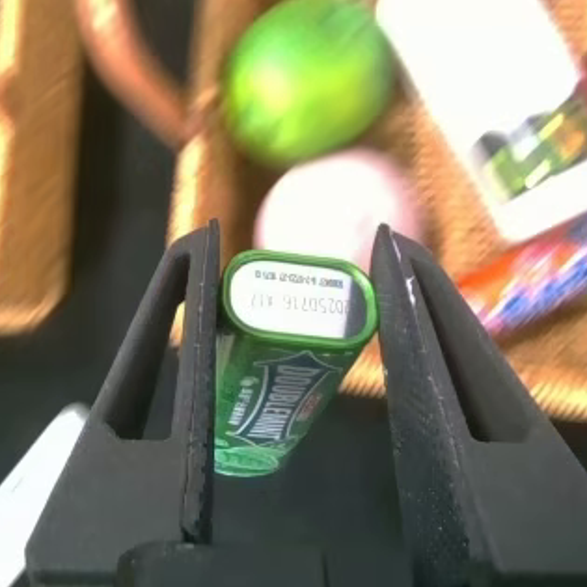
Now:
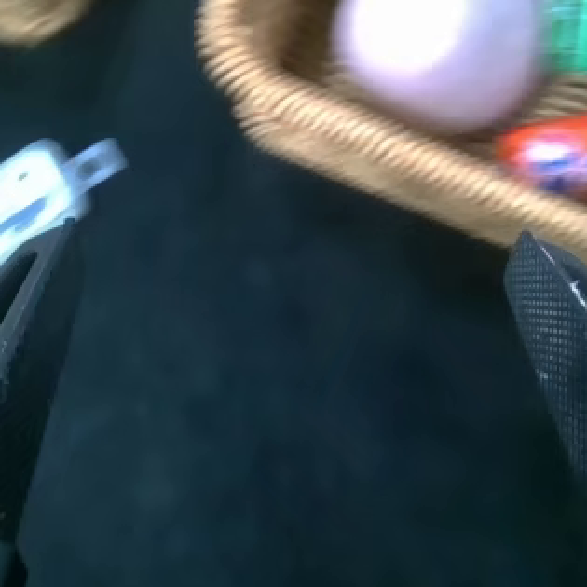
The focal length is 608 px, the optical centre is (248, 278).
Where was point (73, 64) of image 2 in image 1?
[70, 333]
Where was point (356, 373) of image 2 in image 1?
[379, 518]
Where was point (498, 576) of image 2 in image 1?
out of view
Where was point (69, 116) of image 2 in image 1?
[80, 376]
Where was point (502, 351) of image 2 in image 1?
hidden
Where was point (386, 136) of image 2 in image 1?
hidden
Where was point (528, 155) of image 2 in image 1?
hidden
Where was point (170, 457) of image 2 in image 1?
out of view
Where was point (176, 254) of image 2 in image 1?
hidden
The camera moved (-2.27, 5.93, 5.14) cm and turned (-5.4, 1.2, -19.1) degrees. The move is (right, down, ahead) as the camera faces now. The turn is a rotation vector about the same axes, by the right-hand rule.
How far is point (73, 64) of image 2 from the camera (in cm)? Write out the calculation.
In image 1: (70, 333)
Lens distortion: small
With the camera's turn undone = (70, 333) rotated by (5.4, -1.2, 19.1) degrees = (57, 213)
Parallax in y = 213 − 64 = 149 px
Pixels from centre = 213 − 278 = -65 px
Depth = (focal length × move down − pixels from centre × move ahead) ÷ parallax = (608 × 5.93 − (-65) × 5.14) ÷ 149 = (3605.44 − (-334.1)) ÷ 149 = 3939.54 ÷ 149 = 26.4 cm
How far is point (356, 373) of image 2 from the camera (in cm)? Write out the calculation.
In image 1: (379, 518)
Lens distortion: small
With the camera's turn undone = (379, 518) rotated by (5.4, -1.2, 19.1) degrees = (289, 480)
Parallax in y = 480 − 373 = 107 px
Pixels from centre = 480 − 278 = 202 px
Depth = (focal length × move down − pixels from centre × move ahead) ÷ parallax = (608 × 5.93 − 202 × 5.14) ÷ 107 = (3605.44 − 1038.28) ÷ 107 = 2567.16 ÷ 107 = 24.0 cm
